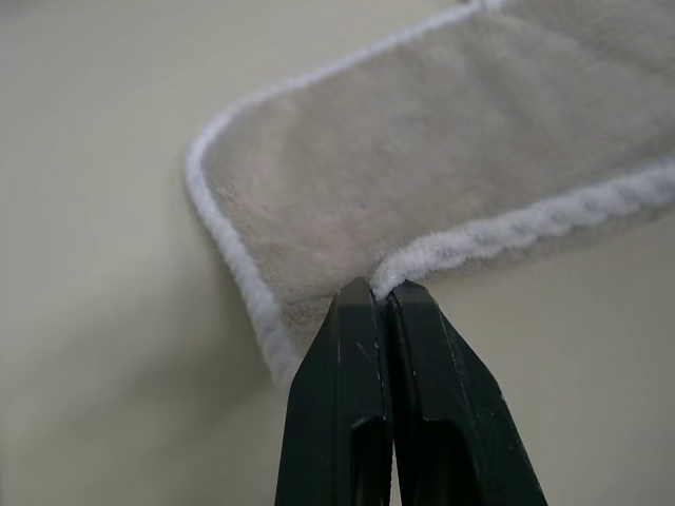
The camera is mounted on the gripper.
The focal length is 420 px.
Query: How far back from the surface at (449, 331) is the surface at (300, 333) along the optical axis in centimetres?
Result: 3.3
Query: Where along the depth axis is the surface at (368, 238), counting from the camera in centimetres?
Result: 11.8
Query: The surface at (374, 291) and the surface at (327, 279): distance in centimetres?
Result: 2.8
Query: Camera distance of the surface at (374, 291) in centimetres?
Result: 8.8
